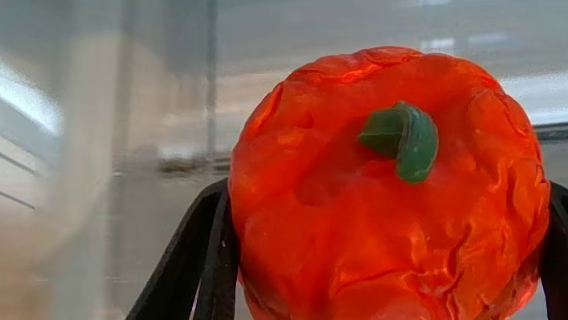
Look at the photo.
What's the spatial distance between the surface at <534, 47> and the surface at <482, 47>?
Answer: Around 3 centimeters.
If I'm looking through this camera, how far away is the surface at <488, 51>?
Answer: I'd say 27 centimeters.
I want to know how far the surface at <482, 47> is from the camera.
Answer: Approximately 27 centimeters.
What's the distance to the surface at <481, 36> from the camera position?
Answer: Roughly 27 centimeters from the viewpoint.
